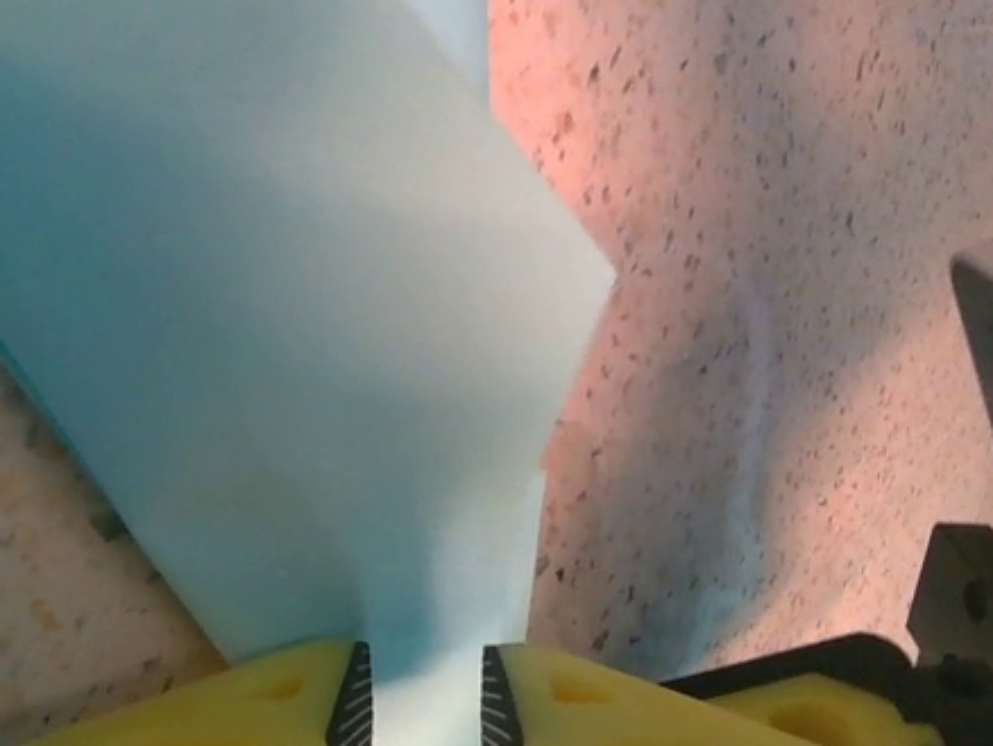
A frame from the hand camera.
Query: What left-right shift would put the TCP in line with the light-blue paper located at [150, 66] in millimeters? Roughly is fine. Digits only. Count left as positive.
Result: 18
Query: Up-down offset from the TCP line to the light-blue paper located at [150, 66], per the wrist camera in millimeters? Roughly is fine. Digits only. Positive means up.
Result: 64
